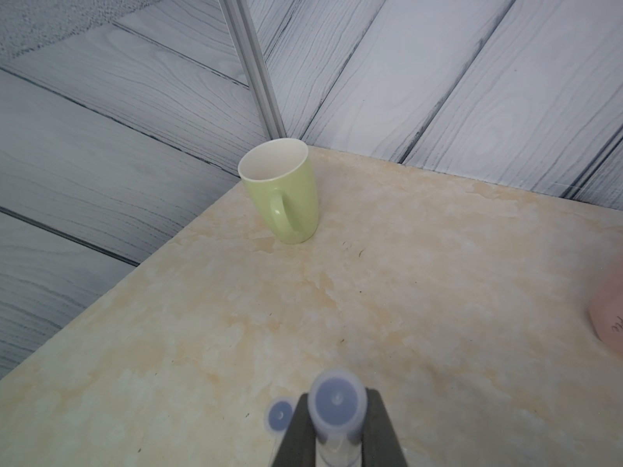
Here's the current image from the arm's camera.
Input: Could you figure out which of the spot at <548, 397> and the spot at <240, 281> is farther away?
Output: spot at <240, 281>
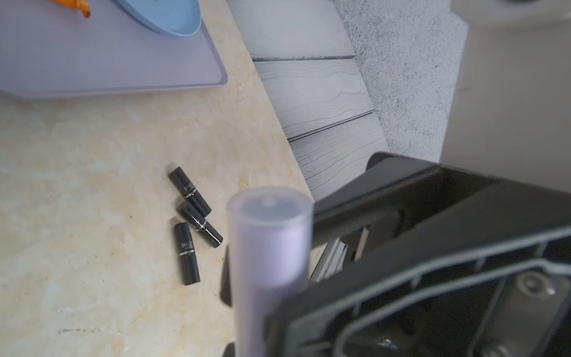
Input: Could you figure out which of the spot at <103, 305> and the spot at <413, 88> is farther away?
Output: spot at <413, 88>
